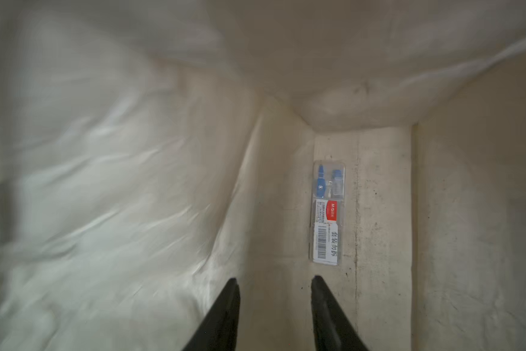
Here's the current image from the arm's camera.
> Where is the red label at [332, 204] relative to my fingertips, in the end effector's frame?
right 7.0 centimetres; down 5.9 centimetres; forward 16.0 centimetres
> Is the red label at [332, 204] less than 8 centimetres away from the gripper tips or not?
no
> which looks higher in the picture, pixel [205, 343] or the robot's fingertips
the robot's fingertips
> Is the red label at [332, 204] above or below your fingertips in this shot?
above
